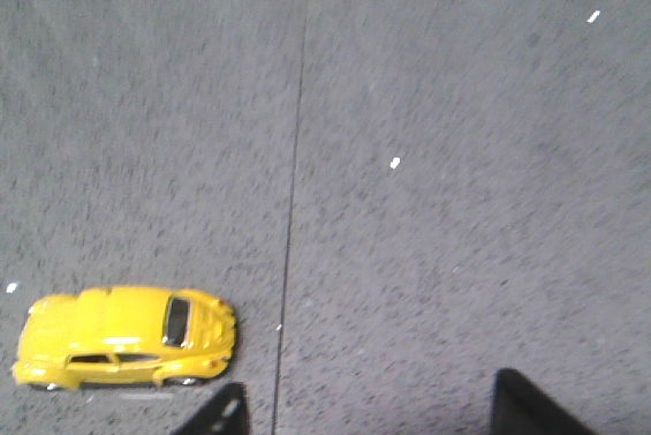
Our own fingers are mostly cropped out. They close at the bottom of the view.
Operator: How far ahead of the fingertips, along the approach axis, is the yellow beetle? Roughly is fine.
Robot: 14 centimetres
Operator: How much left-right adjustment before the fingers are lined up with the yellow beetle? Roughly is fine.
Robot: left: 12 centimetres
